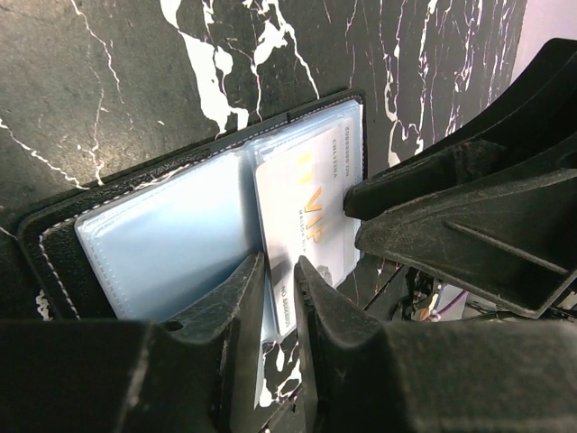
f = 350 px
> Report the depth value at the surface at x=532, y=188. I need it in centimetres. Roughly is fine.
12 centimetres
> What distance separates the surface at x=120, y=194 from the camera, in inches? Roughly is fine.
4 inches
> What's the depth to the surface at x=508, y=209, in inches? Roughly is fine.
5 inches
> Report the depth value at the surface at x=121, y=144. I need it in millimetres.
97 millimetres
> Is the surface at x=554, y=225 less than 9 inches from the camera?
Yep
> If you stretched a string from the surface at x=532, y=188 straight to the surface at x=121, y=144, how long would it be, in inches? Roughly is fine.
5 inches
